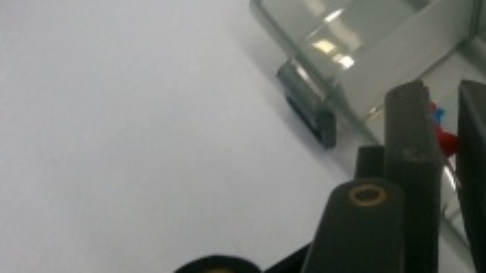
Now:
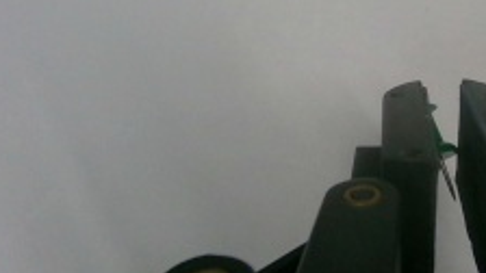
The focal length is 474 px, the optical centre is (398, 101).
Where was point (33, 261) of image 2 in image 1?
out of view
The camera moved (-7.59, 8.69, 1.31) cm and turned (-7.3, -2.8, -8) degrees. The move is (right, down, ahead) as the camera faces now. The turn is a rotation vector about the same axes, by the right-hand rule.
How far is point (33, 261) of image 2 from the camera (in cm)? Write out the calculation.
In image 1: out of view, so can't triangulate
Estimated depth ≈ 13.5 cm
